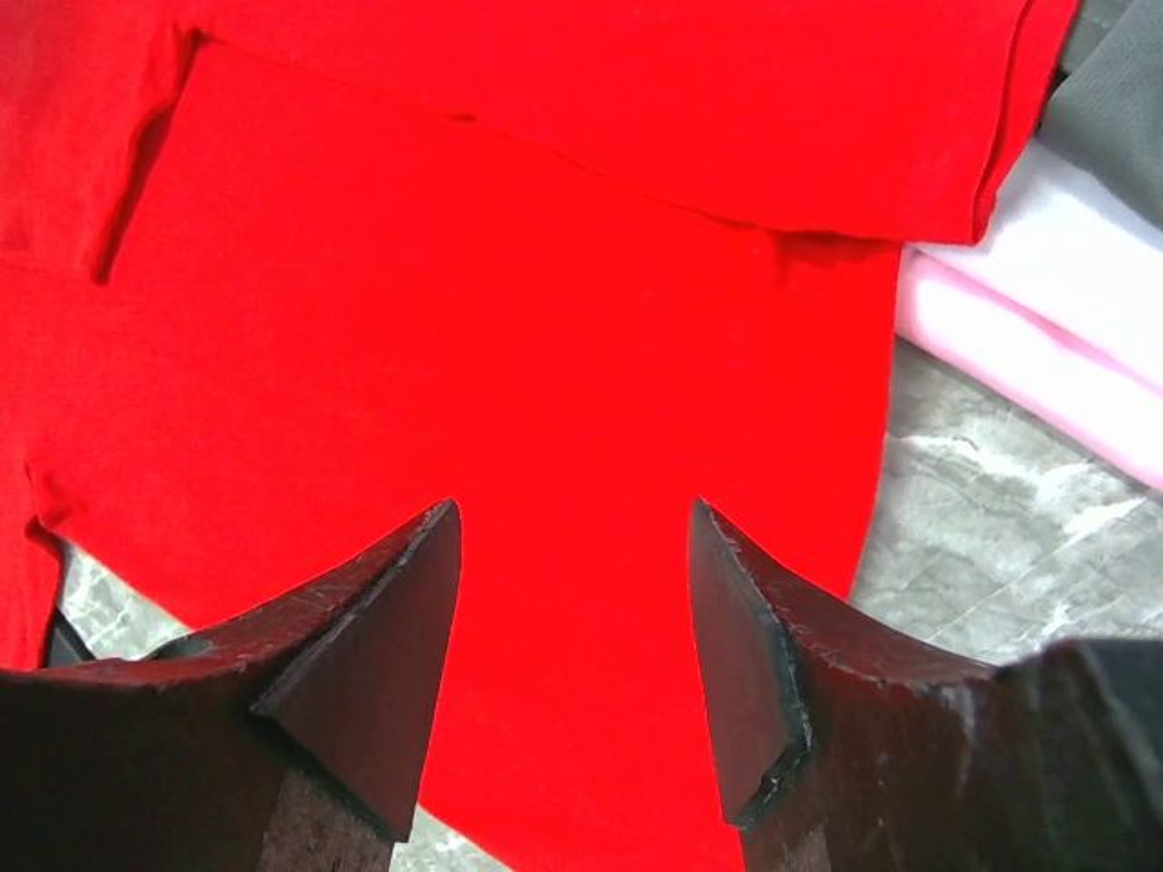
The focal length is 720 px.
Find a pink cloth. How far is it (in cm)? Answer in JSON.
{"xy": [964, 322], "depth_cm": 20.5}
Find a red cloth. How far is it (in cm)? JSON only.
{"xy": [377, 307], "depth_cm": 29.8}
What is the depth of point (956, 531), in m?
0.223
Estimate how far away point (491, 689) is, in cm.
27.0
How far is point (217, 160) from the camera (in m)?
0.336
